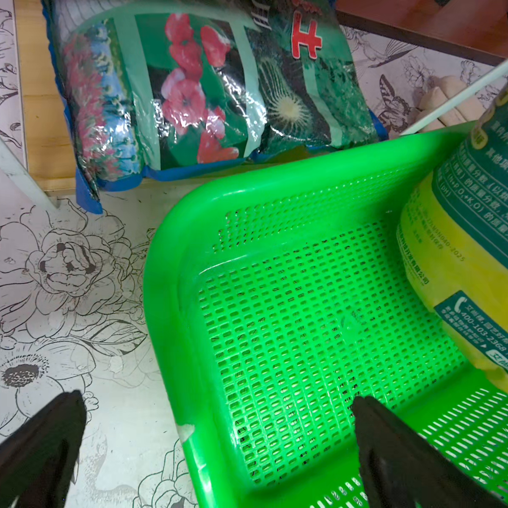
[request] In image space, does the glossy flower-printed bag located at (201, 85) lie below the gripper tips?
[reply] No.
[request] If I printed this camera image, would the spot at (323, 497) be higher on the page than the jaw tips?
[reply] No.
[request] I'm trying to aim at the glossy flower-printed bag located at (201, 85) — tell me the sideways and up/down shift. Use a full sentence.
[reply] To face the glossy flower-printed bag head-on, the hand should translate 0.010 m left and 0.093 m up.
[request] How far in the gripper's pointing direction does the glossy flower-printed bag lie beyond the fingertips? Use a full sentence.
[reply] Along where the gripper points, the separation between its tips and the glossy flower-printed bag is 0.133 m.
